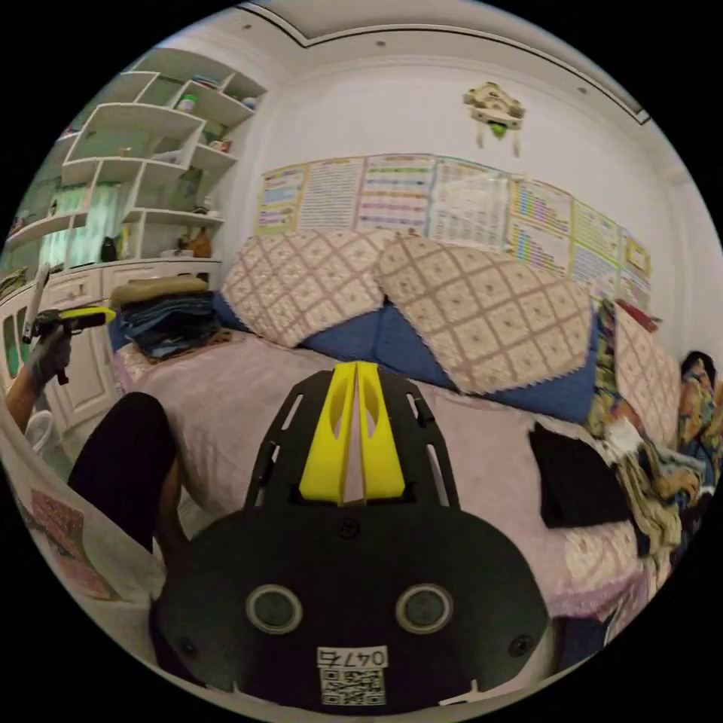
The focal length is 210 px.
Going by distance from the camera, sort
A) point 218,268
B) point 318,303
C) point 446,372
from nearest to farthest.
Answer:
1. point 446,372
2. point 318,303
3. point 218,268

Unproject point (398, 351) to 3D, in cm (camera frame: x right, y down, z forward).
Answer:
(14.3, -6.8, 87.5)

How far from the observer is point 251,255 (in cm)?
111.4

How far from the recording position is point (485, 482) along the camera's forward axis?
41.6 centimetres

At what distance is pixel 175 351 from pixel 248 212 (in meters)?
1.510

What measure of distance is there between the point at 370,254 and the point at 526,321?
76.0 cm

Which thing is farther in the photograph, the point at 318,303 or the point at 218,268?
the point at 218,268

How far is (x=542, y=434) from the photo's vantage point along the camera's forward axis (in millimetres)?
554

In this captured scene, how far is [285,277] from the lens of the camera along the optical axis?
100.5 cm

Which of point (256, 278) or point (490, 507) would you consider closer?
point (490, 507)

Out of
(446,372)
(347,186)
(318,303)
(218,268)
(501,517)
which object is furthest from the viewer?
(218,268)

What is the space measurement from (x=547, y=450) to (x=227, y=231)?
250.1 centimetres

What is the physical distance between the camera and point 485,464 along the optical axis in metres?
0.472

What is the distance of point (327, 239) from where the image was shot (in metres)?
0.977

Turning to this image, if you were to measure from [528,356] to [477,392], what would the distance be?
0.260 m

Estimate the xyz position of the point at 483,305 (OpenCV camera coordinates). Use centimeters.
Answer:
(48.6, -25.3, 76.2)

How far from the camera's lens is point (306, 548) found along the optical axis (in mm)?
40

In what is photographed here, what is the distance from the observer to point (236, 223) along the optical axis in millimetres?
1423

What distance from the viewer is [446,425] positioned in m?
0.611

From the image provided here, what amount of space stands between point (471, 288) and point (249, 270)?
3.960ft

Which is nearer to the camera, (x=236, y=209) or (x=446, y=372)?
(x=446, y=372)

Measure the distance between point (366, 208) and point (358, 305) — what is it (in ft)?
2.735

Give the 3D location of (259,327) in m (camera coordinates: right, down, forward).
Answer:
(-0.555, -0.209, 1.028)
